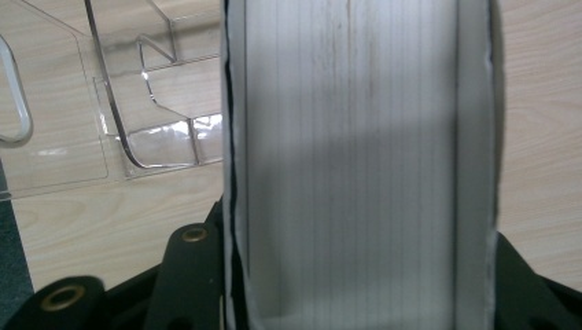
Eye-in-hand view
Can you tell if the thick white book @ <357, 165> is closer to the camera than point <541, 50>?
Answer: Yes.
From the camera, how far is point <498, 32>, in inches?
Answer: The camera is 11 in from point <498, 32>.
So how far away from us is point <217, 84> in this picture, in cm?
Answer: 29 cm from the camera.
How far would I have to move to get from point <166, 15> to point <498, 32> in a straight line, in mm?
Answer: 320 mm
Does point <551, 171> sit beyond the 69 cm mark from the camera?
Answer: No.
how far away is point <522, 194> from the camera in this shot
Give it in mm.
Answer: About 297 mm.
